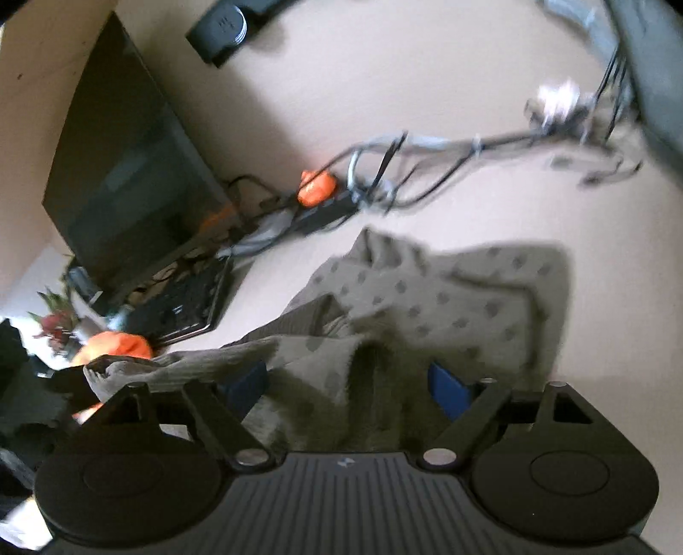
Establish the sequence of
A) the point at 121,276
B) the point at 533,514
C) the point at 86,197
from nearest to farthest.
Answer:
the point at 533,514 < the point at 86,197 < the point at 121,276

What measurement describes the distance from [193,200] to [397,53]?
337 millimetres

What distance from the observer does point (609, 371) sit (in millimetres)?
126

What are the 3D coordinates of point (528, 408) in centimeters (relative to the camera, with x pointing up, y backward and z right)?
(-3.5, -7.7, 5.2)

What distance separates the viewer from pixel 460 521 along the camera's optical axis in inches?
1.55

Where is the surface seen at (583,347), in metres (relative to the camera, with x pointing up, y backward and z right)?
(-0.035, -0.146, 0.136)

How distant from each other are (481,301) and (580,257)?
3.83 inches

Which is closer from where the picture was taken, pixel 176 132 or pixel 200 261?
pixel 176 132

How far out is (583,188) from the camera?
0.224 m

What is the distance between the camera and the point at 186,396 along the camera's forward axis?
7.6 cm

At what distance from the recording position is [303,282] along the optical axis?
38.0 centimetres

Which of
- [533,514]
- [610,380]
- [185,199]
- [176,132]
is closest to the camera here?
[533,514]

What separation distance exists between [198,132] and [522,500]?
60.1 cm

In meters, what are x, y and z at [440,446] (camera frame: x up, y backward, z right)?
(-0.034, -0.060, 0.020)

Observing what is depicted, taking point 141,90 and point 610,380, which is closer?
point 610,380

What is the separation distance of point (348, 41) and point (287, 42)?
0.278ft

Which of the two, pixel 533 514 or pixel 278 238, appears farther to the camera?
pixel 278 238

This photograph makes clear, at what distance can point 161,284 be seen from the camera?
0.702m

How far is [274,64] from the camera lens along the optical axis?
353mm

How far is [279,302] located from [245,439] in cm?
32.0

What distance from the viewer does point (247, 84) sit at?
0.385m

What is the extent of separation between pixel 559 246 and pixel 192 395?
24.6 centimetres

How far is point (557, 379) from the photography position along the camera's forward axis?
144 millimetres
